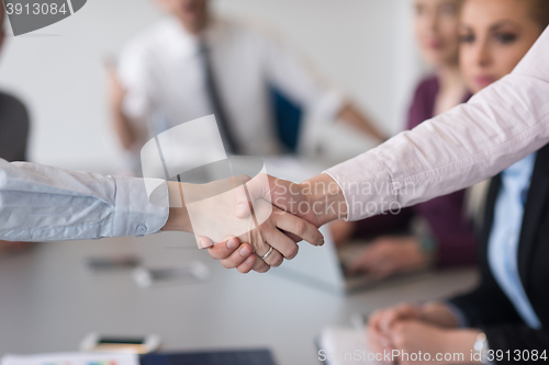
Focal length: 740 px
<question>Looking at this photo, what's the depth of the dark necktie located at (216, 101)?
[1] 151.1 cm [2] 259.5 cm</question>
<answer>[2]</answer>
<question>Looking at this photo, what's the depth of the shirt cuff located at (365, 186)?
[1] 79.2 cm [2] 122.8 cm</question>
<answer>[2]</answer>
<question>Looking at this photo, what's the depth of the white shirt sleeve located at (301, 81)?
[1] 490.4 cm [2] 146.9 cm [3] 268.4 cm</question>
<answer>[3]</answer>
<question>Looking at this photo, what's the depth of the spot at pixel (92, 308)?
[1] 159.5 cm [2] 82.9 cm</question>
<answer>[1]</answer>
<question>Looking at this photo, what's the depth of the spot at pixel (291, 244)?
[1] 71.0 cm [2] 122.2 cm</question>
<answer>[2]</answer>
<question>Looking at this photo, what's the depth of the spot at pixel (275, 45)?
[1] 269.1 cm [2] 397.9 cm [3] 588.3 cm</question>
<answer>[1]</answer>
